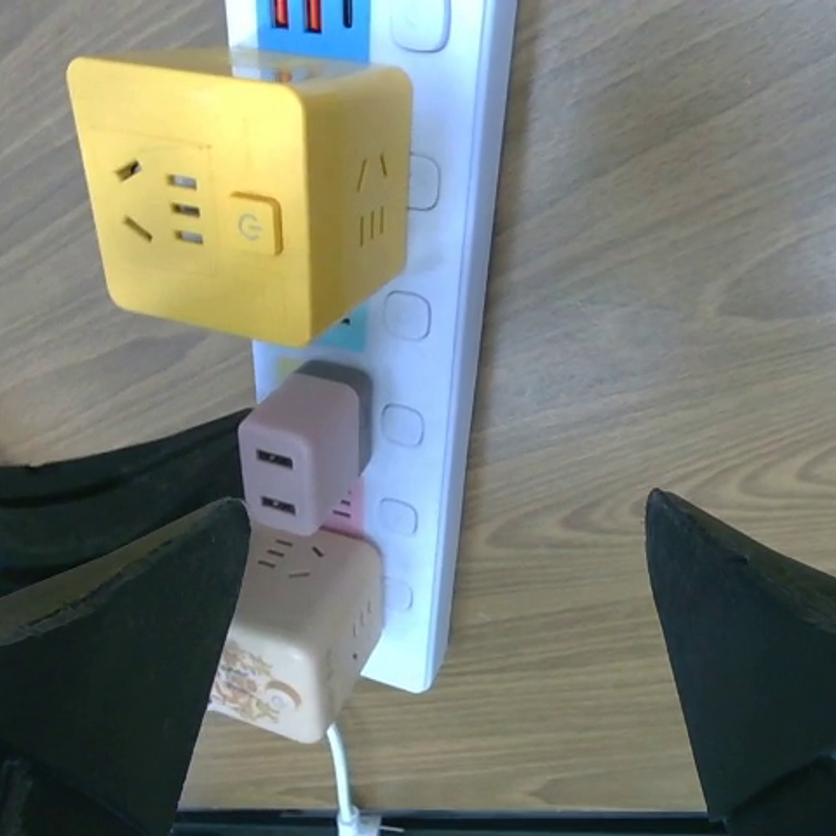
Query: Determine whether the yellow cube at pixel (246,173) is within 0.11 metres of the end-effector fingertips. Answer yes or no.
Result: yes
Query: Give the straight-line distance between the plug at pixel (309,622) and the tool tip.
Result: about 107 millimetres
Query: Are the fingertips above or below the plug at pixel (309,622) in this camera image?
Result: above
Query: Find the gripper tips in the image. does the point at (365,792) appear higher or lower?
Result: lower
